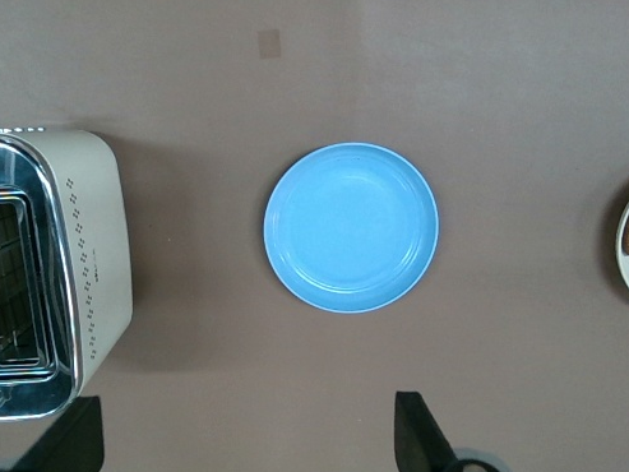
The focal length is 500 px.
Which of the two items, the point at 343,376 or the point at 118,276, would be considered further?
the point at 343,376

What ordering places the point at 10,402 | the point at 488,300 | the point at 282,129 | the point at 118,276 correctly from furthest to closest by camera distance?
1. the point at 488,300
2. the point at 282,129
3. the point at 118,276
4. the point at 10,402

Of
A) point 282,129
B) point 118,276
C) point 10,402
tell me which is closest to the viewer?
point 10,402

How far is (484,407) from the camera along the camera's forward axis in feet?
2.158

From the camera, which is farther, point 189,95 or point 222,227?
point 222,227

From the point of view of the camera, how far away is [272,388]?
628mm

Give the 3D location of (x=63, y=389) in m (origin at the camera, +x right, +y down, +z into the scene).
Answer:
(-0.217, 0.133, 0.415)

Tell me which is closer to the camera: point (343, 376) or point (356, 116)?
point (356, 116)

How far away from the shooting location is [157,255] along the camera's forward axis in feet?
1.888

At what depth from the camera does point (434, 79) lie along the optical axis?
555 mm

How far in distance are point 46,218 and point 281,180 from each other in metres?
0.247

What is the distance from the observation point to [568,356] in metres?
0.650

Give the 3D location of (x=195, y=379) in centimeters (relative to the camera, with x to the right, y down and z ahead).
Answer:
(-14.9, 18.0, 61.7)

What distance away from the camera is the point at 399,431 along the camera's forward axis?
14.8 cm

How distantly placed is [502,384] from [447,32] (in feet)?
1.436

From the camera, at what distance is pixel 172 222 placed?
0.568 metres

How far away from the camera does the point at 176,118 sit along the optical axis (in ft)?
1.775

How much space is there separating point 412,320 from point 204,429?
29.9cm

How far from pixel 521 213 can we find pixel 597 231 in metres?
0.099

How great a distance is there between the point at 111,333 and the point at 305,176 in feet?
0.869

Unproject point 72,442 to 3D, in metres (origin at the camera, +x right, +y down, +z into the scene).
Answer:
(-0.063, 0.054, 0.126)

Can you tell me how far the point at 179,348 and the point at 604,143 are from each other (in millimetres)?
561

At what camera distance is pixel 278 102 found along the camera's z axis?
0.547m
